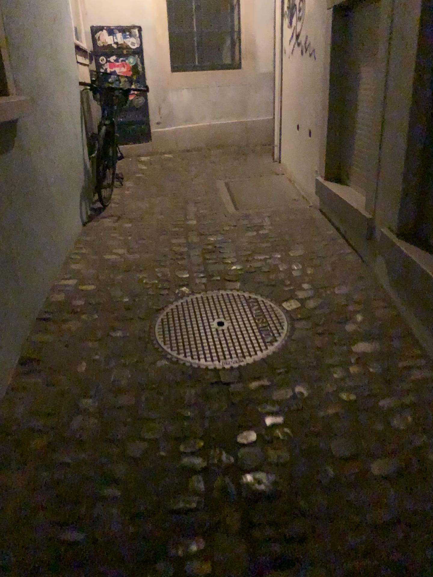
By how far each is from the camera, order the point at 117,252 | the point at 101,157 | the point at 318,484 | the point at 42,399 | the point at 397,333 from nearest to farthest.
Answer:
1. the point at 318,484
2. the point at 42,399
3. the point at 397,333
4. the point at 117,252
5. the point at 101,157

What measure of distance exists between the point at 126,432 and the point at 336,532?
2.62 ft

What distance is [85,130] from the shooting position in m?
3.97

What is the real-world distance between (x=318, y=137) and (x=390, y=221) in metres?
1.67

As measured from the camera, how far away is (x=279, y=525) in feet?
4.65

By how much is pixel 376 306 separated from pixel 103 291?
150cm

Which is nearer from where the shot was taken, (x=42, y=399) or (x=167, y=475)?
(x=167, y=475)

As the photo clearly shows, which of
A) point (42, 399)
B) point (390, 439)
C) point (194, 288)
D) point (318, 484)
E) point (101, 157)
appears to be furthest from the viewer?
point (101, 157)

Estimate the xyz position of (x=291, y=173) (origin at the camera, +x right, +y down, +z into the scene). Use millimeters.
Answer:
(737, -1063, 4676)

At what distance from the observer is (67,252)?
123 inches

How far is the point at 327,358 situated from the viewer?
2133mm

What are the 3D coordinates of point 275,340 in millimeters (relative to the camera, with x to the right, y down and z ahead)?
(286, 280, 2297)

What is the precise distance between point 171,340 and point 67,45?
2328 mm

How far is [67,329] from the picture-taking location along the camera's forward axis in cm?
240

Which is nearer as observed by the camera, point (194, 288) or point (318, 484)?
point (318, 484)

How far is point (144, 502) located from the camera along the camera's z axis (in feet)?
4.91

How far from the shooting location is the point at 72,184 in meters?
3.36

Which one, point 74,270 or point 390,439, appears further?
point 74,270

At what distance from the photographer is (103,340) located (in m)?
2.33

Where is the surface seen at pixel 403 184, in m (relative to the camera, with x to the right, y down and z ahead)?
(0.89, -0.46, 2.26)

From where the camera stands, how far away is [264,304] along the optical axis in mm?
2605

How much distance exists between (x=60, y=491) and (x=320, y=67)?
3.47 m

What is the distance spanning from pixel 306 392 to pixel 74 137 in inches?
101
